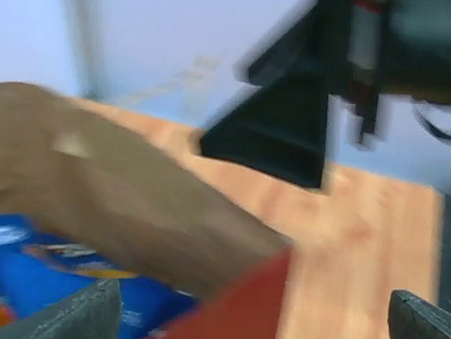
Question: can u tell if the bag @ x=14, y=149 is left or right of gripper
Use a full sentence.
Answer: To grasp the bag @ x=14, y=149, the jaws have to slide left.

Question: What distance separates the bag @ x=14, y=149 from the camera? A rough figure will do. Use a full sentence.
Answer: The z-distance from the camera to the bag @ x=14, y=149 is 417 millimetres.

